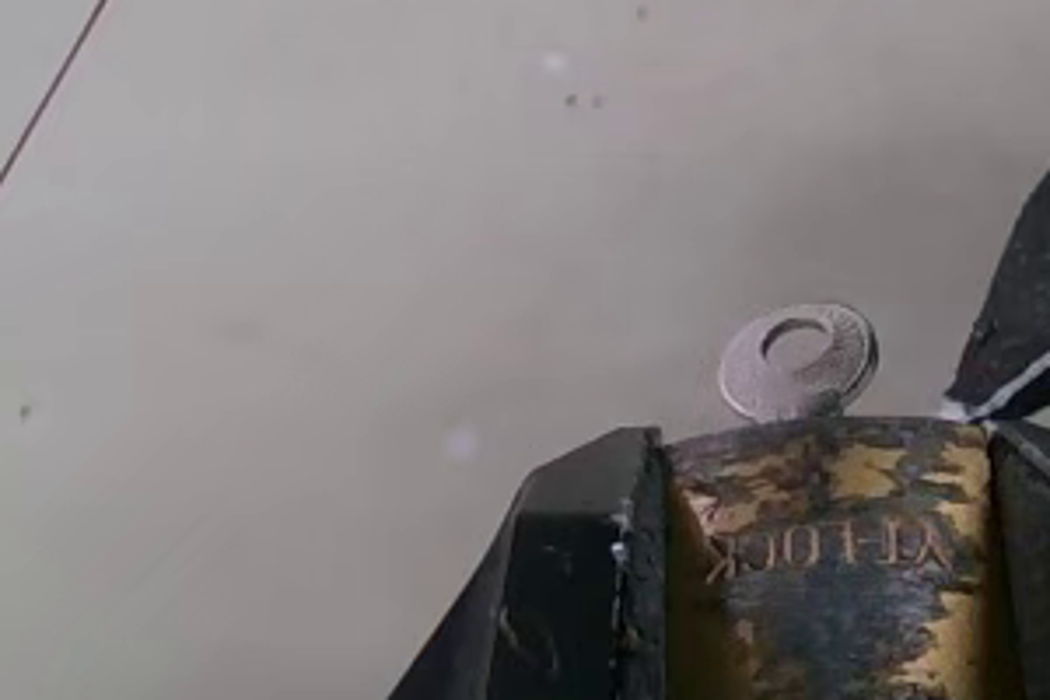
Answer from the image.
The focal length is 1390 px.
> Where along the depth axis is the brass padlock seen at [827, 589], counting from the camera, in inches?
The brass padlock seen at [827, 589] has a depth from the camera of 3.5 in.
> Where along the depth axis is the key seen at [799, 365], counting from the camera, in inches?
The key seen at [799, 365] has a depth from the camera of 4.2 in.
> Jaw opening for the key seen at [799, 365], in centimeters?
Width-wise, the key seen at [799, 365] comes in at 1.3 cm.
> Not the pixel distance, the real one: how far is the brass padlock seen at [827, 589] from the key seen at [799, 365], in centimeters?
The actual distance between the brass padlock seen at [827, 589] and the key seen at [799, 365] is close to 2.3 cm.
